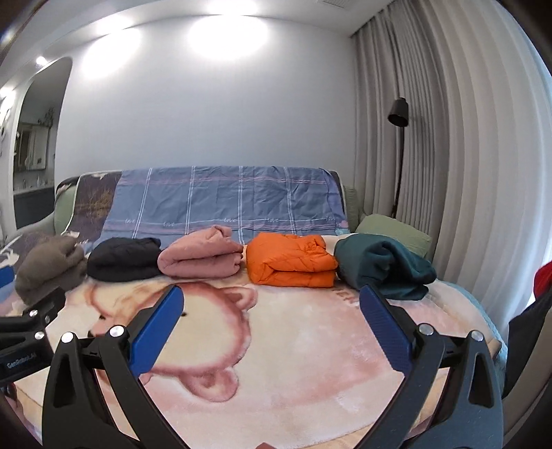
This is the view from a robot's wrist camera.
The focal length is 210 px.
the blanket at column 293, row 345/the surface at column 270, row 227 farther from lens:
surface at column 270, row 227
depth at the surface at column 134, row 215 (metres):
1.092
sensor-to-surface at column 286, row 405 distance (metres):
0.209
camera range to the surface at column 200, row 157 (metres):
1.404
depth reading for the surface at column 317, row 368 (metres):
0.271
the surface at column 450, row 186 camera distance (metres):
0.827
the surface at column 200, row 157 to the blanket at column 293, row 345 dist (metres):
1.398
